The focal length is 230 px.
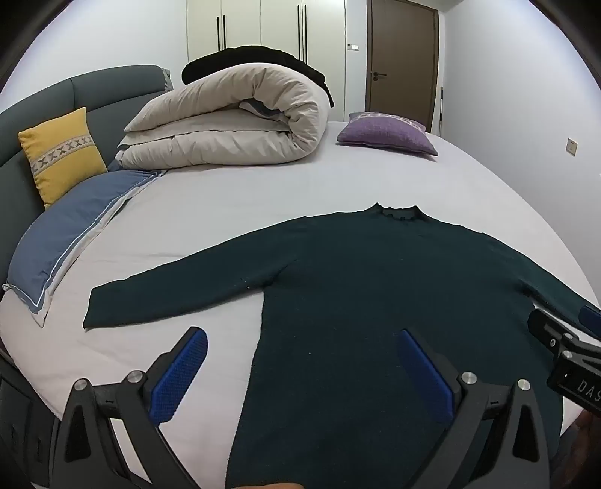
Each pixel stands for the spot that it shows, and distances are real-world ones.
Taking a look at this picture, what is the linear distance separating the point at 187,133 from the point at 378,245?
2.513 ft

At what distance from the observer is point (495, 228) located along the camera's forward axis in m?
0.421

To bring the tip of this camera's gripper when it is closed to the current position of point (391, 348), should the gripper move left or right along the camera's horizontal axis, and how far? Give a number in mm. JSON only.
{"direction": "right", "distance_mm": 94}

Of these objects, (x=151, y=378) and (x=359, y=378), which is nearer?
(x=151, y=378)

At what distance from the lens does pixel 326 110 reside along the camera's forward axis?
2.214ft

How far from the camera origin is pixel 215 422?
18.8 centimetres

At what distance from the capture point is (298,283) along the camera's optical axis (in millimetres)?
309

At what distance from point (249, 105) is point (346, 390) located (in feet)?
2.684

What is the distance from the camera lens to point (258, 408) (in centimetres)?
19.0

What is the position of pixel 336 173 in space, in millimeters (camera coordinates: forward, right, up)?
(628, 99, 246)

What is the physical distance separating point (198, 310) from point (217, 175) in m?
0.506

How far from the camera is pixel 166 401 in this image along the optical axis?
0.219ft

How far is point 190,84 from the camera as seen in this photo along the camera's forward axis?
0.579 m

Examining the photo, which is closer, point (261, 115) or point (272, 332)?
point (272, 332)

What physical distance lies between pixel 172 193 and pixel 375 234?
56.9 cm

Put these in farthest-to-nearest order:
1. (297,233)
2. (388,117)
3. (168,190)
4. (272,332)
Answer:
(388,117), (168,190), (297,233), (272,332)

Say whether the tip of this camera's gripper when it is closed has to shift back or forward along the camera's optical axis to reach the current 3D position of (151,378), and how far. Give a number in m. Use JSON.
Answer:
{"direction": "back", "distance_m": 0.064}

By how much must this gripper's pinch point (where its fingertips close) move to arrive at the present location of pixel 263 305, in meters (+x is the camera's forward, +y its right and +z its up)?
(0.161, -0.048, -0.024)

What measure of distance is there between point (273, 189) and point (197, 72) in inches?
25.80

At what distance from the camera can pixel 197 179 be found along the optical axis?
64.9 cm

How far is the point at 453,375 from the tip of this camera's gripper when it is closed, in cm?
8.7

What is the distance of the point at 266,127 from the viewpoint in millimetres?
671

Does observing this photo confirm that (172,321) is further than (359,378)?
Yes

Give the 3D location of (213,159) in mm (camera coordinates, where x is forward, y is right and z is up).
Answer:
(696, -300, 339)

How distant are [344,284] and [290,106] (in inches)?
22.12

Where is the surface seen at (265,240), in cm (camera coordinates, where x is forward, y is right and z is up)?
(38.6, -6.2, 3.2)

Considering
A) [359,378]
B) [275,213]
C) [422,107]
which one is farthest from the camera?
[422,107]
